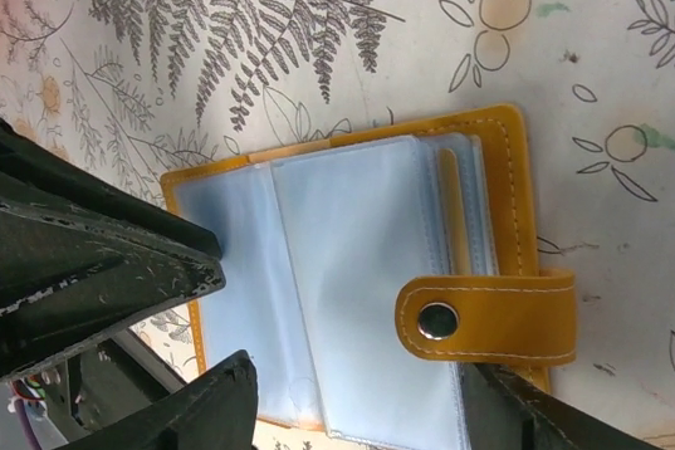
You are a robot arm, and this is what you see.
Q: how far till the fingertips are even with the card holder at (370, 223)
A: about 0.031 m
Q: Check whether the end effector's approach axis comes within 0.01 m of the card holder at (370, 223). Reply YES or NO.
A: NO
